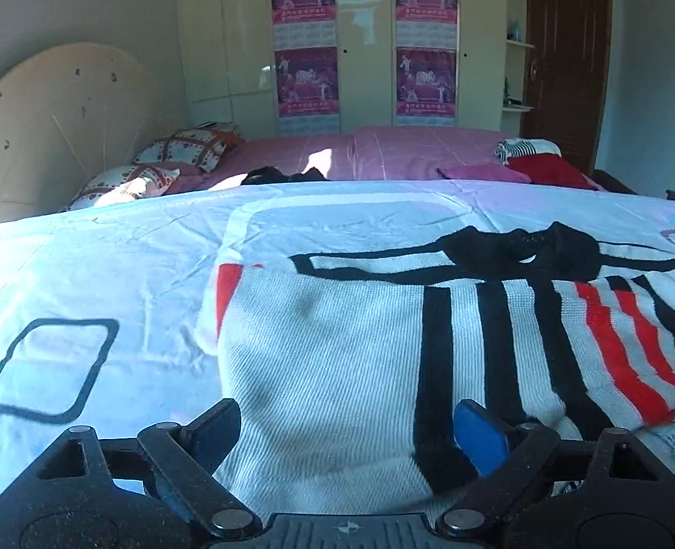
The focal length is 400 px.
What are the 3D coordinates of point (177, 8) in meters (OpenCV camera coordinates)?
(-1.018, -1.719, 1.960)

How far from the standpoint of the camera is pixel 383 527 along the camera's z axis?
0.184ft

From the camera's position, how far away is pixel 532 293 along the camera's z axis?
234 mm

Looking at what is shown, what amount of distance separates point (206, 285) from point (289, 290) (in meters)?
0.084

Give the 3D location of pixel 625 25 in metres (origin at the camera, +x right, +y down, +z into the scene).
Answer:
(2.349, -2.175, 2.149)

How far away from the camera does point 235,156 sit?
177.0 centimetres

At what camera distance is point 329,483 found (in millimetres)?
148

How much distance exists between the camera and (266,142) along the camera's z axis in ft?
6.428

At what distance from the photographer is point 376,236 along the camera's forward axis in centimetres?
35.4

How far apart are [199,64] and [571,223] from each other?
2523 mm

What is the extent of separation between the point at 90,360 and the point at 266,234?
197 mm

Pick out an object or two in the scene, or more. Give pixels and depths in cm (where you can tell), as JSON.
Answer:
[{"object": "bedsheet", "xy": [84, 261], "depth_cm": 35.1}, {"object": "door", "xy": [565, 51], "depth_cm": 245.4}, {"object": "pink cover", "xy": [401, 151]}, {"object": "small knit sweater", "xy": [348, 346], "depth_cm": 21.4}, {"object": "wardrobe", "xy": [359, 34], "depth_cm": 213.5}]

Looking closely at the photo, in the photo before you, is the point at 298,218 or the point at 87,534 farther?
the point at 298,218

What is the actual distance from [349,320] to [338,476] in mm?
102

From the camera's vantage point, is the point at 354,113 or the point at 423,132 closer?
the point at 423,132

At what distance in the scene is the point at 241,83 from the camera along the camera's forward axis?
2.289m

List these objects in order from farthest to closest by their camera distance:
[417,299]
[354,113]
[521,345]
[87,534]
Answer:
[354,113] → [417,299] → [521,345] → [87,534]

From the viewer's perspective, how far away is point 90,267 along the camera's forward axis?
1.116ft
